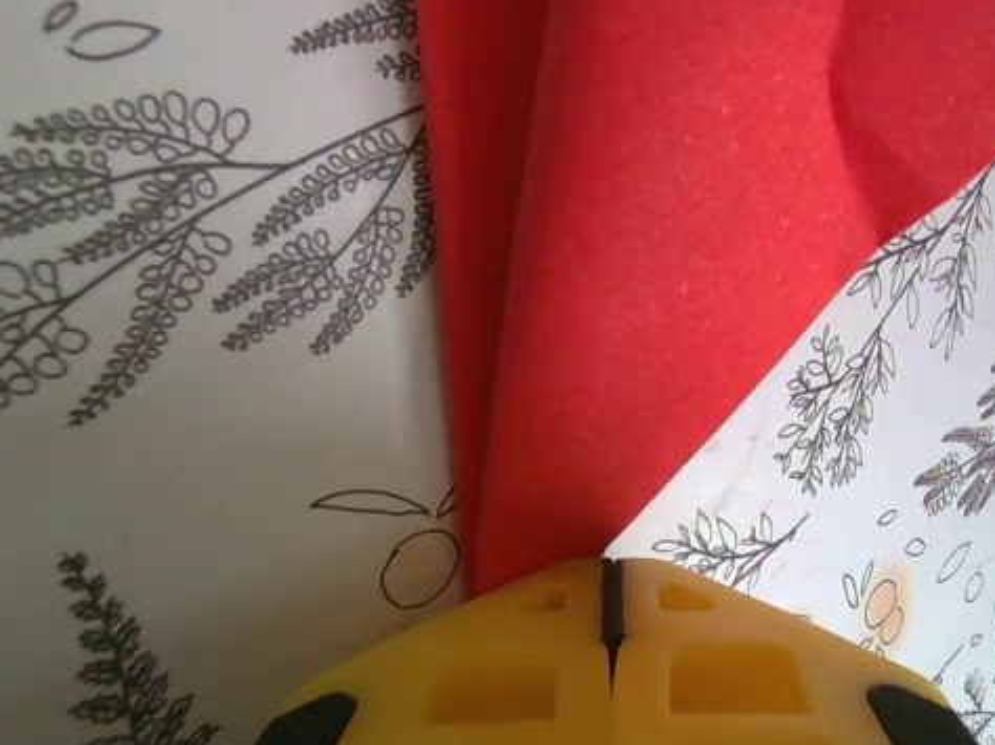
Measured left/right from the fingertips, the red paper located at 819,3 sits 1.8cm to the right.
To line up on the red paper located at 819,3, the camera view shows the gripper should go up.
